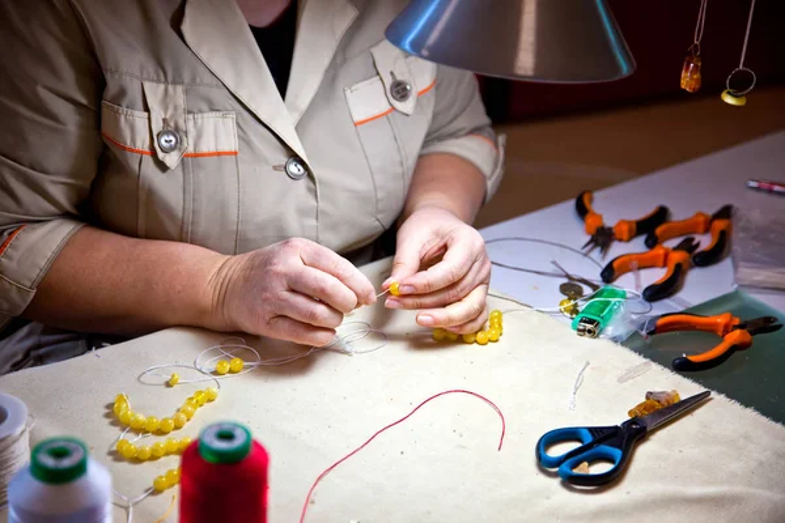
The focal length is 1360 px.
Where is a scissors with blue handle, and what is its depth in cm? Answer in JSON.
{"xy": [606, 443], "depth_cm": 104.3}
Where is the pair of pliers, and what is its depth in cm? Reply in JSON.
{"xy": [721, 328], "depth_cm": 122.1}
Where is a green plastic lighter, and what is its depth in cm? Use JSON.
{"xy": [598, 311], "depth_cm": 121.0}
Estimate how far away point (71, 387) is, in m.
1.083
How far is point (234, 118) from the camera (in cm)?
119.7
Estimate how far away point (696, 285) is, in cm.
131.4
